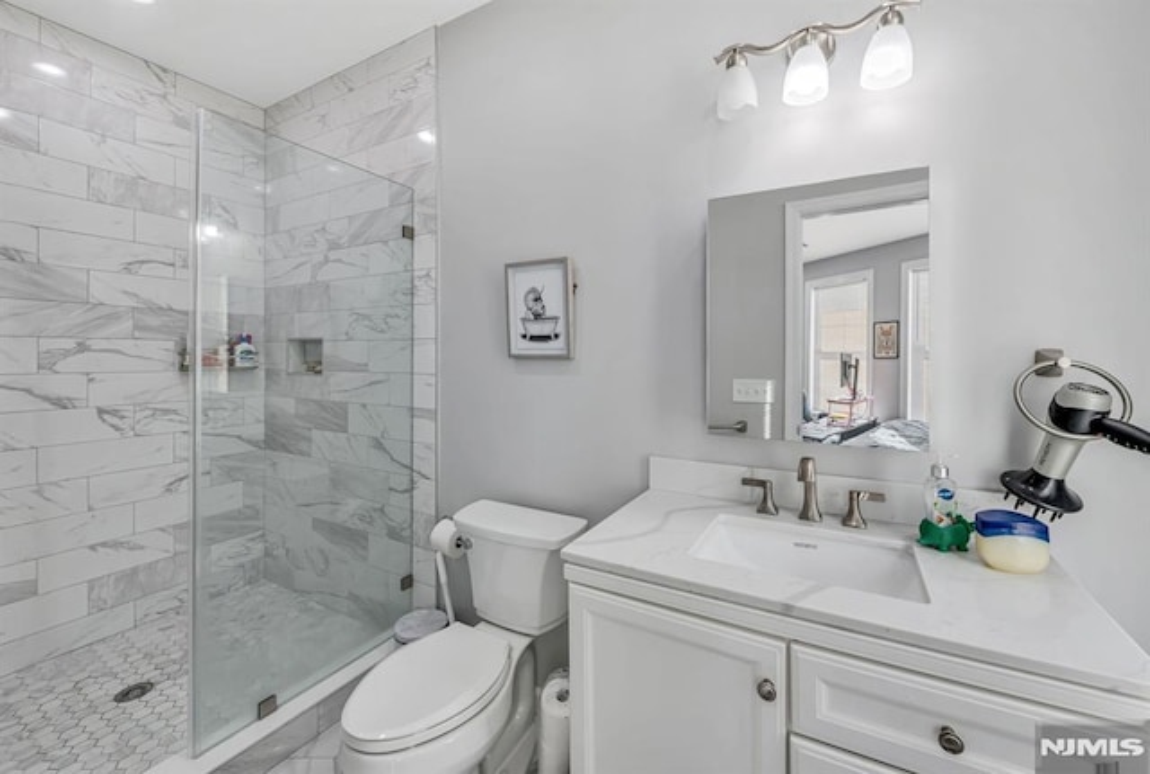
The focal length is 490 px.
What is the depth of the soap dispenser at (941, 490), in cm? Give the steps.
Edges: (941, 461), (941, 526)
Actual size ≈ 14.4 cm
Size in the image = 526 − 461 = 65 px
Depth = focal length × actual size ÷ size in the image = 490 × 14.4 ÷ 65 = 108.6 cm
